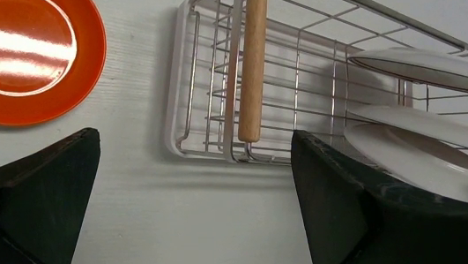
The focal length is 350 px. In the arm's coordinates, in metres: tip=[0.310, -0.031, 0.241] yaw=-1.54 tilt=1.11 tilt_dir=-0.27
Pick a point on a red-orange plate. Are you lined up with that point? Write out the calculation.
Red-orange plate: at (14, 37)
Where the gripper would land, going straight down: (84, 142)
Offset right in the image ≈ -0.070 m
Offset up in the image ≈ 0.095 m
Image right, in the arm's axes = (cos(yaw), sin(yaw)) = (cos(-1.54), sin(-1.54)) = (0.031, -1.000)
Image up, in the arm's axes = (-sin(yaw), cos(yaw)) = (1.000, 0.031)
Move = offset right × image right + offset up × image up = -0.070 × (0.031, -1.000) + 0.095 × (1.000, 0.031) = (0.093, 0.073) m
New position = tip + move = (0.310, -0.031) + (0.093, 0.073) = (0.403, 0.042) m
Length of the move = √(0.093² + 0.073²) = 0.118 m
Lined up (within 0.02 m)? 0.118 ≥ 0.02, so no
